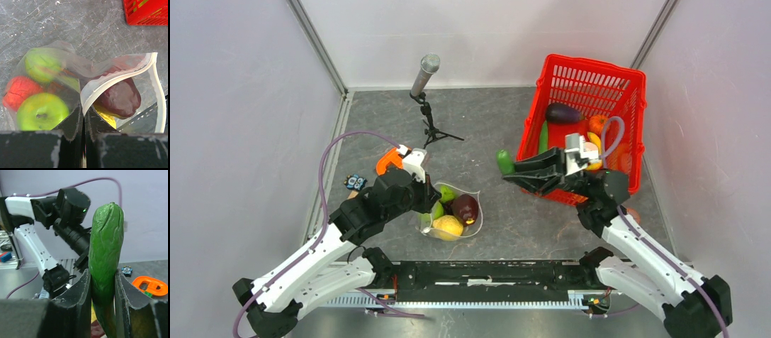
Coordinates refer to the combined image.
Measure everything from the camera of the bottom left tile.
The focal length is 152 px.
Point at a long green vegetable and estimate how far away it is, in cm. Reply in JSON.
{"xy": [106, 233], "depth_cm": 11.4}
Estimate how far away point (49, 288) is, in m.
0.512
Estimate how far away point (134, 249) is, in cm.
88.8
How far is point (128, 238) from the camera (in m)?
0.851
